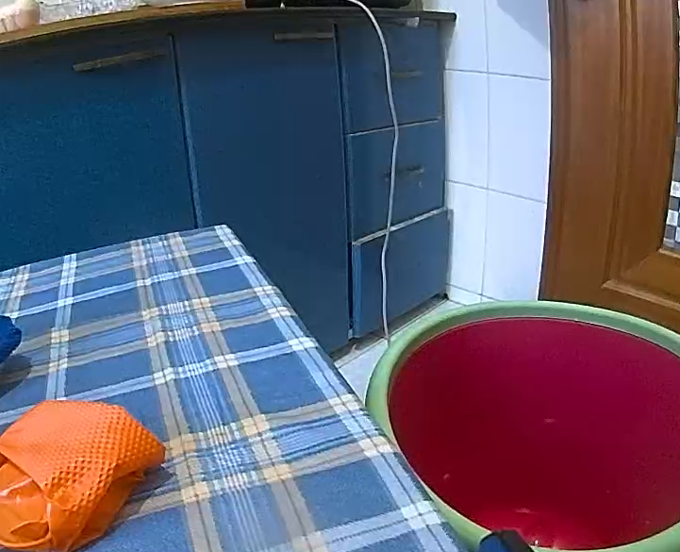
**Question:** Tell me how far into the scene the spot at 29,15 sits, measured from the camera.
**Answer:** About 70.5 cm

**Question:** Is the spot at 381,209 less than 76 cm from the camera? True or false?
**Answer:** False

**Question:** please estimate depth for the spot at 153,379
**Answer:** About 32.3 cm

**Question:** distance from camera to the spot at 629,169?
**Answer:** About 112.7 cm

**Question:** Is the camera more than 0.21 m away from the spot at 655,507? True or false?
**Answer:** True

